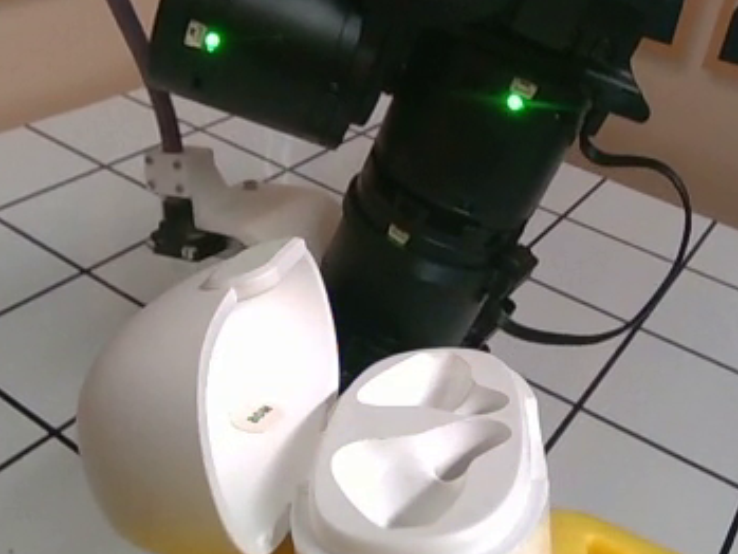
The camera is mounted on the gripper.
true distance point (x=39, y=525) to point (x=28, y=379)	100 millimetres
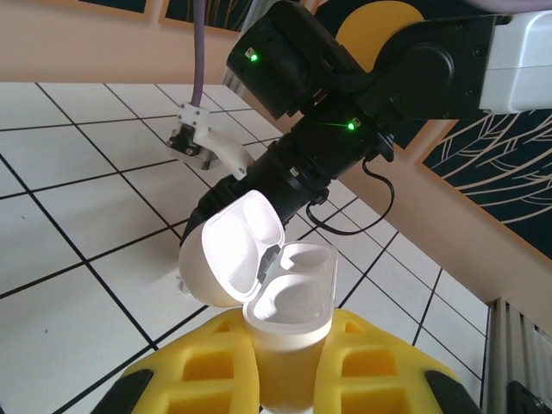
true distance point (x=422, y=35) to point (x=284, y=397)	212 millimetres
